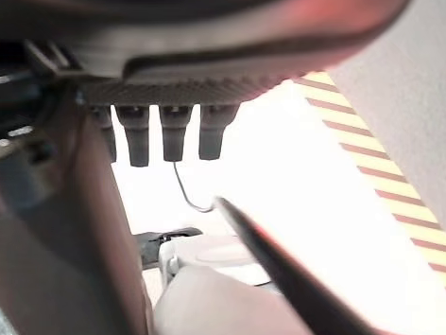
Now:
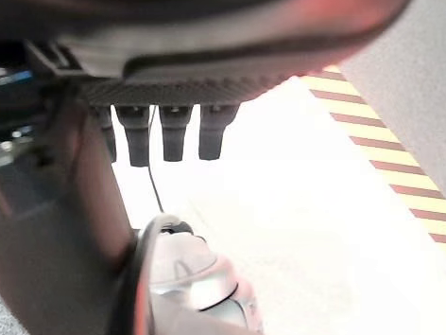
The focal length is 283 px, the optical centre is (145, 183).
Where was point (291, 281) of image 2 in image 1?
hidden
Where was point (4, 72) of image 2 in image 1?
on the gripper
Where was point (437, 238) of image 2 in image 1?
[434, 268]
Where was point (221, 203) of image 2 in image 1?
hidden
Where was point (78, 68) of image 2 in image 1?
on the gripper
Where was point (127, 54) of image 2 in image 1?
on the gripper
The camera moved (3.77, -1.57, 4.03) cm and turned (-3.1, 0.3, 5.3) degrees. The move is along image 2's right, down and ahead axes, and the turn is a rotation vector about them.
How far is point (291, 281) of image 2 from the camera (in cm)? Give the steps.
In image 1: hidden, so can't triangulate
Depth by eye ~ 45.4 cm
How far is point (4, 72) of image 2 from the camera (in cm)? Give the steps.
In image 1: it moves with the camera, so can't triangulate
Depth by eye ~ 5.2 cm
